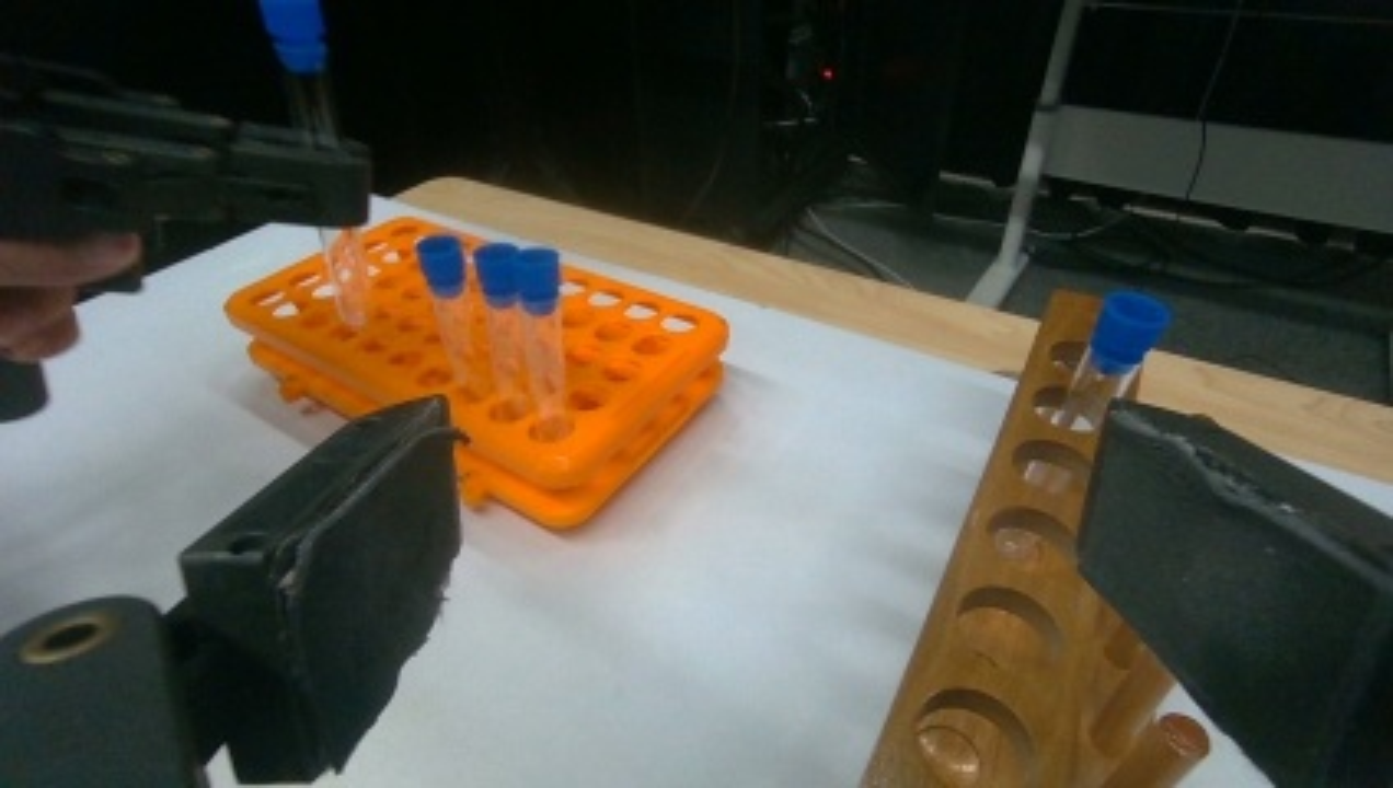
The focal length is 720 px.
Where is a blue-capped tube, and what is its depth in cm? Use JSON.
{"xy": [540, 261], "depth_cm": 23.6}
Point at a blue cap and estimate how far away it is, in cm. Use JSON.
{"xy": [1135, 320], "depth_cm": 18.8}
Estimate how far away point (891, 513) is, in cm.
30.2
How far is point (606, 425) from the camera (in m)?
0.280
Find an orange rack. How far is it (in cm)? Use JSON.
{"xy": [645, 343], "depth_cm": 32.9}
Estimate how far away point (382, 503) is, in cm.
7.2
